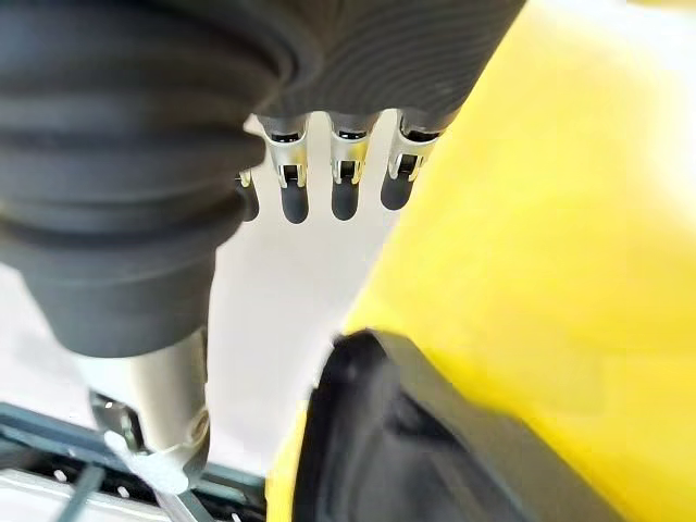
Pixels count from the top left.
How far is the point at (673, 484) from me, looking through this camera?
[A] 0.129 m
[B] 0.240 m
A
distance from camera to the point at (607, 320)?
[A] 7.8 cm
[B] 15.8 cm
B
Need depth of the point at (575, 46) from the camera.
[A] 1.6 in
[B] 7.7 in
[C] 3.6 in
B
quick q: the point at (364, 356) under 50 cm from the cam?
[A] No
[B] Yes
B
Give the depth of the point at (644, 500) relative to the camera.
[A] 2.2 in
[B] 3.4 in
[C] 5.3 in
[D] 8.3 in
C
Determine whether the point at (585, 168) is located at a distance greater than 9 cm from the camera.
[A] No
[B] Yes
B
